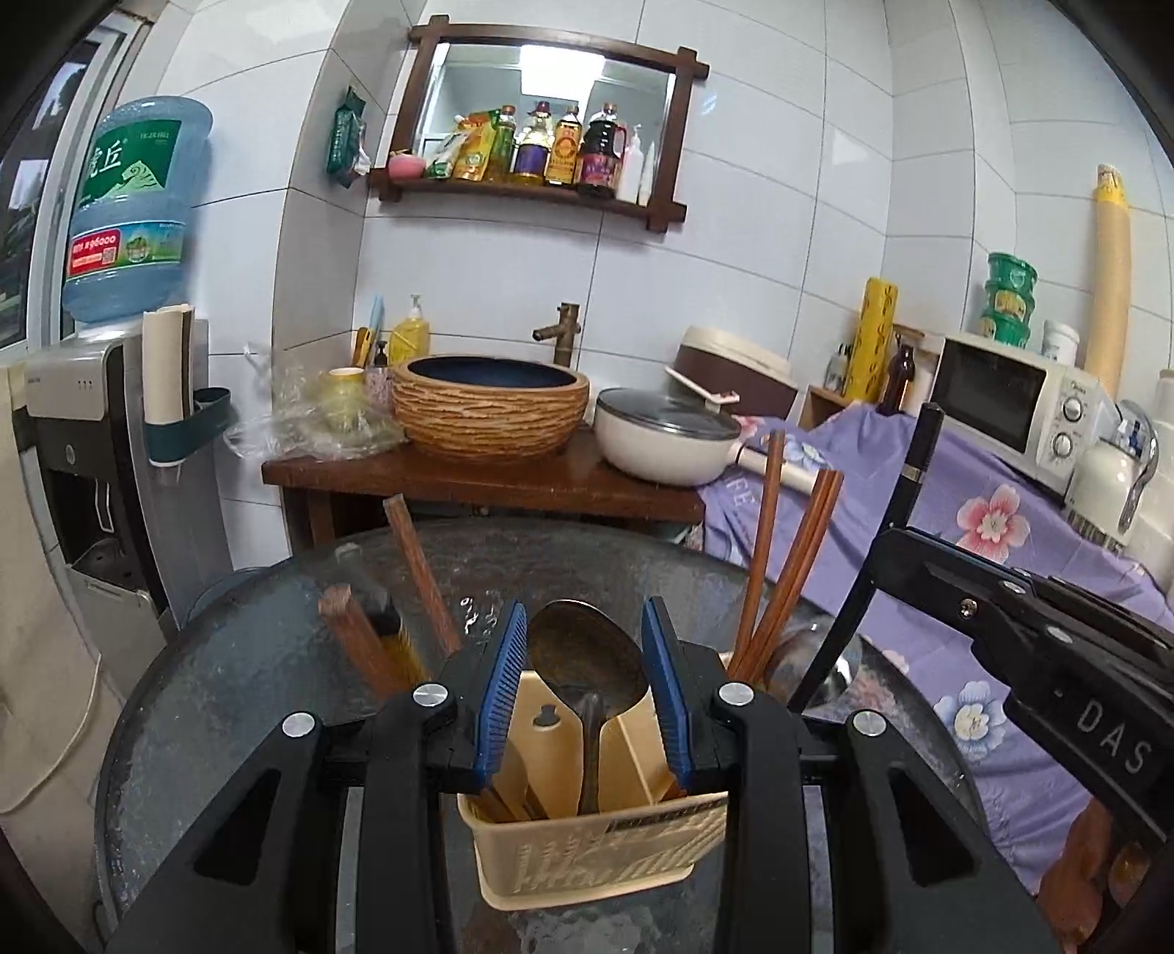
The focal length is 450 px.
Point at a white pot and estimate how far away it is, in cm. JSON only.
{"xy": [650, 435], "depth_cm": 74.7}
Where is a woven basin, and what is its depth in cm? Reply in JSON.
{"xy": [462, 405], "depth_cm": 69.1}
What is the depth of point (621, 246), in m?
1.001
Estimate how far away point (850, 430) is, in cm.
98.1
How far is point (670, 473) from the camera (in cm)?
78.0
